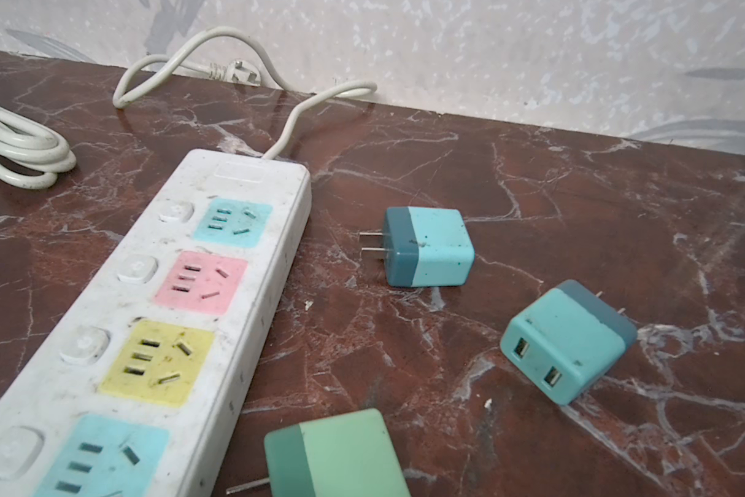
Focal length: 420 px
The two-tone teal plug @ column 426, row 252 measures 4.4 cm across.
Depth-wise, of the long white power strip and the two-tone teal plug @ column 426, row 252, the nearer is the long white power strip.
